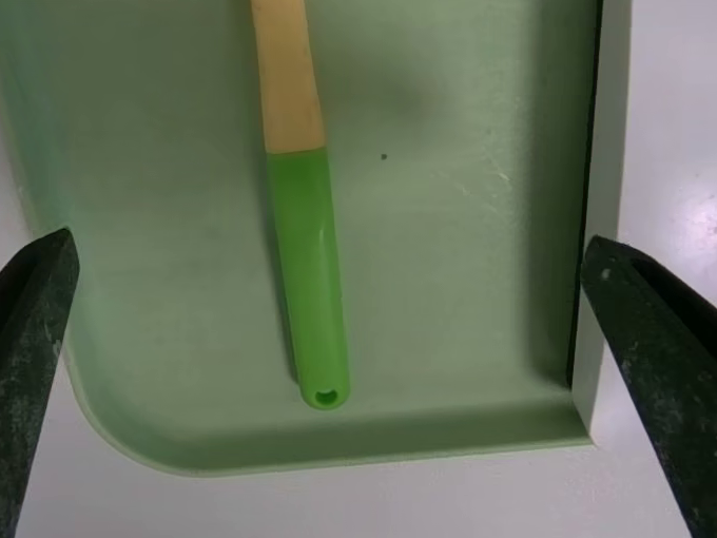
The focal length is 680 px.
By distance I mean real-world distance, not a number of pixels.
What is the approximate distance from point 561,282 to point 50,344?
13.6cm

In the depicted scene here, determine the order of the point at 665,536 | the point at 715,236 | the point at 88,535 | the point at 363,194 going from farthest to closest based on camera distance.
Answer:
the point at 665,536 > the point at 88,535 > the point at 363,194 > the point at 715,236

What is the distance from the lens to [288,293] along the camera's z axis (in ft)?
0.569

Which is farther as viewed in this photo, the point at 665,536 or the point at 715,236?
the point at 665,536

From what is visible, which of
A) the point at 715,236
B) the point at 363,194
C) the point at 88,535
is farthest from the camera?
the point at 88,535

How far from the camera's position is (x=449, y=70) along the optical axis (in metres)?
0.164

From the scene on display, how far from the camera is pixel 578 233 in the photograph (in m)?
0.186

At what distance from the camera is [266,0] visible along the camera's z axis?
0.465 ft

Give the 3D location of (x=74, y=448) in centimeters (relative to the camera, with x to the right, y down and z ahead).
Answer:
(-8.8, 5.6, 20.1)

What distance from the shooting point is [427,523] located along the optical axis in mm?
227

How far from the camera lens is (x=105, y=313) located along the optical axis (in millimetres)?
180

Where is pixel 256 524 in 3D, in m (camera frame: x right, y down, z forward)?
(-0.034, 0.084, 0.220)

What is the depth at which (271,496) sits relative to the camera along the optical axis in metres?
0.216

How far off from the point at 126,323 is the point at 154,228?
3.0 cm

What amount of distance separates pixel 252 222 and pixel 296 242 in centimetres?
1.6

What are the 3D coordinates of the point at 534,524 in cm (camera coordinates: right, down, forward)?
(5.7, 8.5, 23.1)

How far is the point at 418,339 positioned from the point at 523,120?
0.211 ft

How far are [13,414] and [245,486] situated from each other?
13.8 cm

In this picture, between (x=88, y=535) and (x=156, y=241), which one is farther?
(x=88, y=535)

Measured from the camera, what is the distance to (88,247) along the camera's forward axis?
0.562 ft

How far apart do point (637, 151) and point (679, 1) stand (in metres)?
0.029

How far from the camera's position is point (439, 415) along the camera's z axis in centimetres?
20.4
